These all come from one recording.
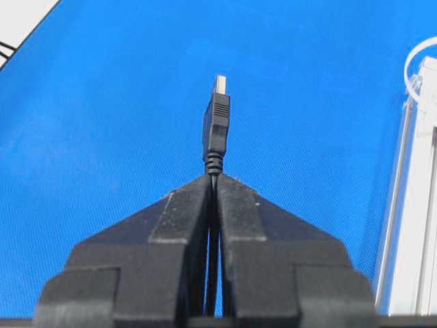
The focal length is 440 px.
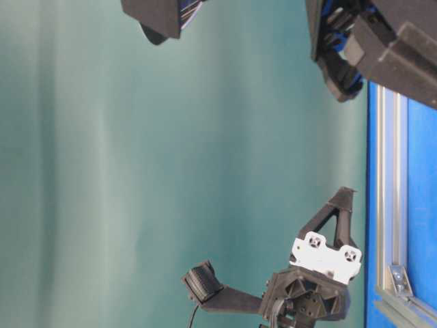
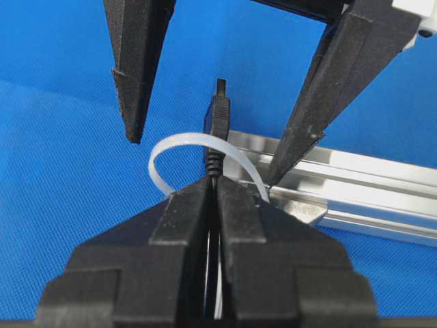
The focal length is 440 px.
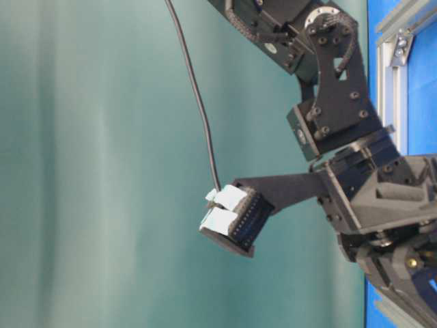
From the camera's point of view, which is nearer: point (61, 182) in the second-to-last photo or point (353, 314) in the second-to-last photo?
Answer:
point (353, 314) in the second-to-last photo
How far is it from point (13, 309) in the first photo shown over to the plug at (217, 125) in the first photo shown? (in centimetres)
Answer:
14.2
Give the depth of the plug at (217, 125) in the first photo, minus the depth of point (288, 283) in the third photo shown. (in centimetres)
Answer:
9.0
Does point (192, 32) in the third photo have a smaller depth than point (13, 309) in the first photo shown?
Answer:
No.
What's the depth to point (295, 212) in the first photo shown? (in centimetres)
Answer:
25.7
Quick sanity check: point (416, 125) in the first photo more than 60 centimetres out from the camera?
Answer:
No.
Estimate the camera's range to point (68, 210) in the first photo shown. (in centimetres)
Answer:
24.7
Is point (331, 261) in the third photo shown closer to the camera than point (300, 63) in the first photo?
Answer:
Yes.
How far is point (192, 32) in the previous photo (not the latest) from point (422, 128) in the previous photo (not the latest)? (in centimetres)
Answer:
15.5
